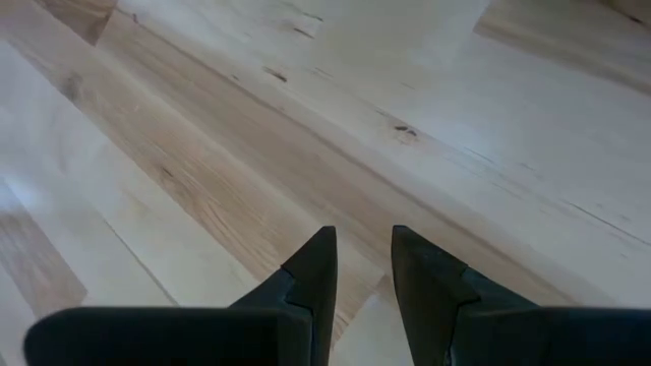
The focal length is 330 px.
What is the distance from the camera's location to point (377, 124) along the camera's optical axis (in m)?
0.156

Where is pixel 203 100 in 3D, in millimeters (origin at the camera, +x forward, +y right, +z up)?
(196, -76, 52)

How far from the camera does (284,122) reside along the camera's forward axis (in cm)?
17.4

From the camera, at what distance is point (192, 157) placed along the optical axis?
194mm

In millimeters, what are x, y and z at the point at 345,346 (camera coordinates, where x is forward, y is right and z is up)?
(149, 7, -72)

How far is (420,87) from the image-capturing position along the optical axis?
150 millimetres

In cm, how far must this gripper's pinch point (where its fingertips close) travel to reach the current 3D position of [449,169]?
5.8

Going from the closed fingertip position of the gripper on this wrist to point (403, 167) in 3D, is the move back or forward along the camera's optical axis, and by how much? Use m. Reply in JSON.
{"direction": "forward", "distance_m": 0.040}

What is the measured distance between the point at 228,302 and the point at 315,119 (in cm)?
10.6

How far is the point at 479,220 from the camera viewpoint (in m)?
0.135

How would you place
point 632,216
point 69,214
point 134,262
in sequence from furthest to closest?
point 69,214 > point 134,262 > point 632,216

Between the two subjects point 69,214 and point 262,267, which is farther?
point 69,214

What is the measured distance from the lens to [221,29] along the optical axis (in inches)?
7.80

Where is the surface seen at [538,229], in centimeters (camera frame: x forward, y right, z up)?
(12.7, 8.1, -1.6)

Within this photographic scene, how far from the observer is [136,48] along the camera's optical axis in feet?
0.735

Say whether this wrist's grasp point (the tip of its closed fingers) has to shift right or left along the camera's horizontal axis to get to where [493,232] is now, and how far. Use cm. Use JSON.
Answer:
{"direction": "right", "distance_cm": 5.6}

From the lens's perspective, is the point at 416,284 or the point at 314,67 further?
the point at 314,67

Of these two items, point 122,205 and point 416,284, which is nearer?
point 416,284

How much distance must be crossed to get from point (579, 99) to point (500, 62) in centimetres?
3.3

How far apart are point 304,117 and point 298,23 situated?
0.177 ft

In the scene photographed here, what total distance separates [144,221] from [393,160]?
0.511ft

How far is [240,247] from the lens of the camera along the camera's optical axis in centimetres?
17.5

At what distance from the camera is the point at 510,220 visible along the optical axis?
0.131 meters

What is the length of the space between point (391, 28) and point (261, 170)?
96 millimetres

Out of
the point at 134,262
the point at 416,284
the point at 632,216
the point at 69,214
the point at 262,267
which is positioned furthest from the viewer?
the point at 69,214

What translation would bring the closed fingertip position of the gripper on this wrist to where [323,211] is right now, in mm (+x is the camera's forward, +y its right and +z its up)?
(51, -14, 6)

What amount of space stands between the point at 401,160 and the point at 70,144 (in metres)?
0.239
